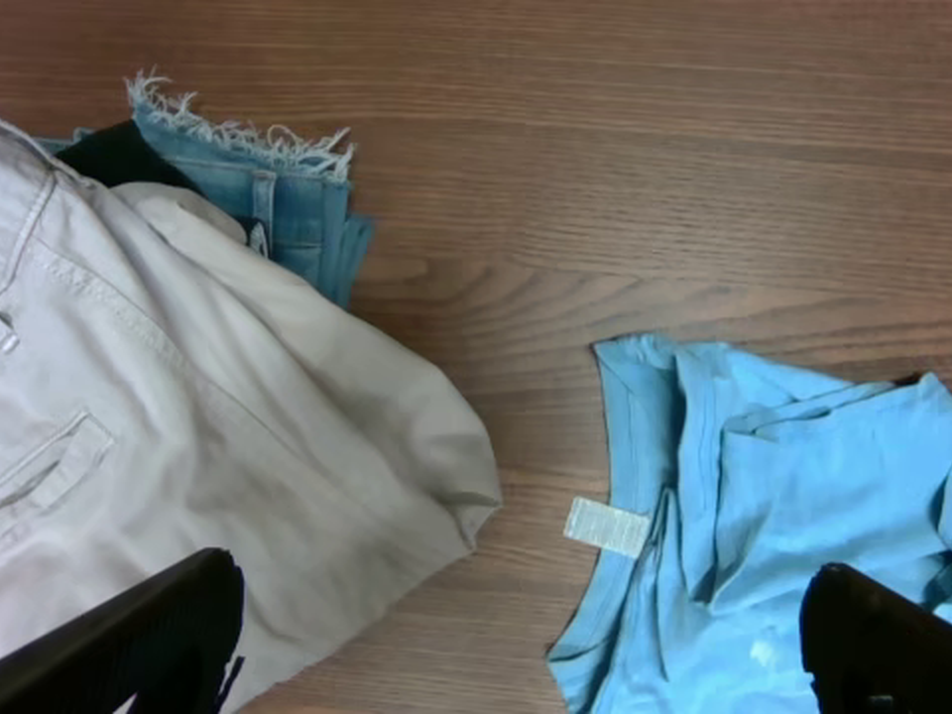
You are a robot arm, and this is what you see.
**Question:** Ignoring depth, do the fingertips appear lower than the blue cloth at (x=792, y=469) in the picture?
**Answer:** Yes.

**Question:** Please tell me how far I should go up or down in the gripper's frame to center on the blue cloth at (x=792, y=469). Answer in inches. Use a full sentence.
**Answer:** The up/down move of the end effector in its own frame that lines it up with the blue cloth at (x=792, y=469) is 6.3 in down.

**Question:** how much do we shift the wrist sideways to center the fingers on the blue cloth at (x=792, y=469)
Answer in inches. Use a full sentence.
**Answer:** The left/right gap between the gripper fingers and the blue cloth at (x=792, y=469) measures 6.4 in to the right.

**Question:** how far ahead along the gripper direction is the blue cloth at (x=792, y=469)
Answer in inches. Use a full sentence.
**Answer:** Depth-wise, along the approach, the blue cloth at (x=792, y=469) lies in front of the fingers by 9.9 in.

